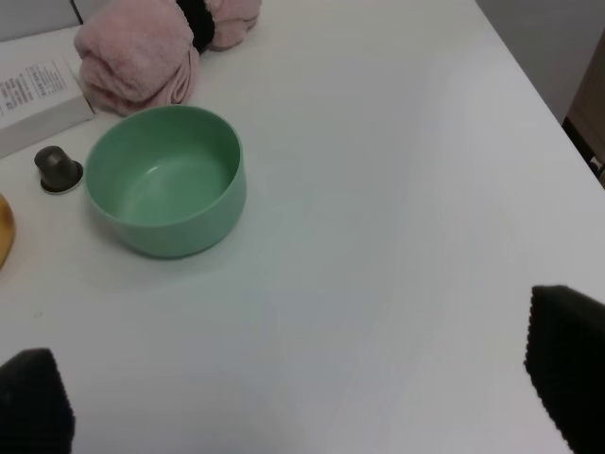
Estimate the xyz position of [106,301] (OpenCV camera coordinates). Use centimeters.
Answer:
(-13.1, 4.8, 38.6)

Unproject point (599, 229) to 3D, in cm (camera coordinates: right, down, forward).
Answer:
(20.3, -0.1, 39.0)

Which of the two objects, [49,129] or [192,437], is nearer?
[192,437]

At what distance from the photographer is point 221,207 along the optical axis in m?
0.369

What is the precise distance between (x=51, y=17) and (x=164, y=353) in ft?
1.356

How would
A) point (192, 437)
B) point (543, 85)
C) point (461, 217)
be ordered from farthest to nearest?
1. point (543, 85)
2. point (461, 217)
3. point (192, 437)

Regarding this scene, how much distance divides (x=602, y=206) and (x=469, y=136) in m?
0.107

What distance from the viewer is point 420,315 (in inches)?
14.25

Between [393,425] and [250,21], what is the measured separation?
0.377 meters

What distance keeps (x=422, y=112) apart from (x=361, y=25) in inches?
5.07

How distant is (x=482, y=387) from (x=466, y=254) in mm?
91

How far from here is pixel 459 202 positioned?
411mm

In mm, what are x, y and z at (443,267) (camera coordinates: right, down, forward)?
(96, 25, 381)

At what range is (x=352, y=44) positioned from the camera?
0.525 metres

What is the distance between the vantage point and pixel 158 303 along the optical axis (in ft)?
1.254

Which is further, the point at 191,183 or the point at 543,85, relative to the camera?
the point at 543,85

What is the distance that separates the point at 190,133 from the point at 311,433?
23.7cm

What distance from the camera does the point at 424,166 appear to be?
0.433 metres

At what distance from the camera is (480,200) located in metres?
0.411

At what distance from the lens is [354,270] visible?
385 mm

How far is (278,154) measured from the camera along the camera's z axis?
45.2 cm

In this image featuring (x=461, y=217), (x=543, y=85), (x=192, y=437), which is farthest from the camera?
(x=543, y=85)
